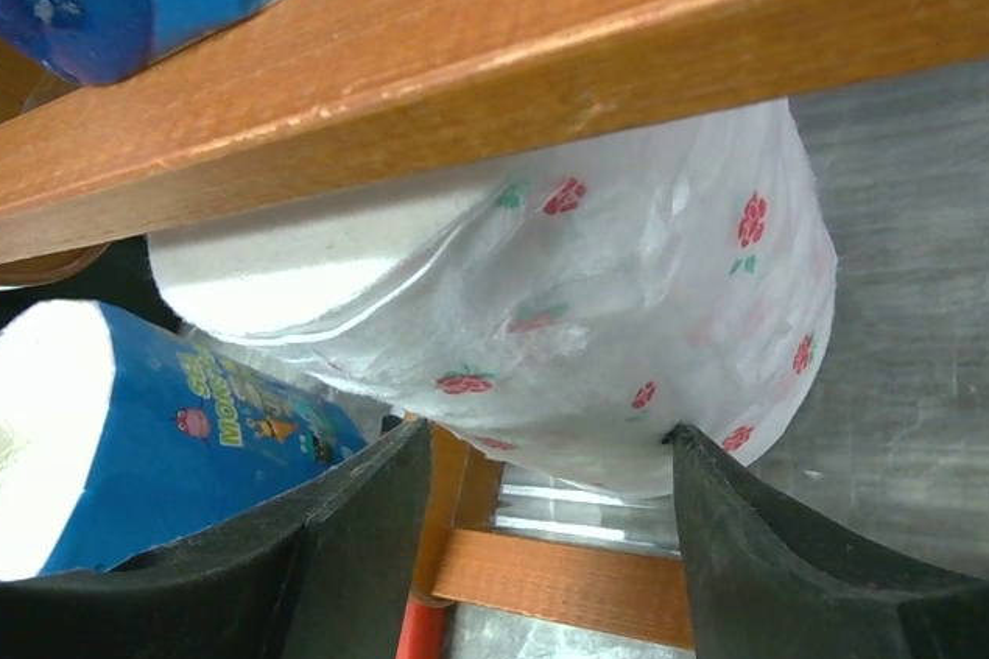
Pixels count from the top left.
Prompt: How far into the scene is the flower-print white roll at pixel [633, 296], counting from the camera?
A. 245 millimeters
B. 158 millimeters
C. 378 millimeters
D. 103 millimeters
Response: D.

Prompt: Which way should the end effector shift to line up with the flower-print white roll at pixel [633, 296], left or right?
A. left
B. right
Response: B.

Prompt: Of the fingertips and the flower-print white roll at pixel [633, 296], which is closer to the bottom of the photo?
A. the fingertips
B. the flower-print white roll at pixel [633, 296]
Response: A.

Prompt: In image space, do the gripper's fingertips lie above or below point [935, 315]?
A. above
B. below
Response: B.

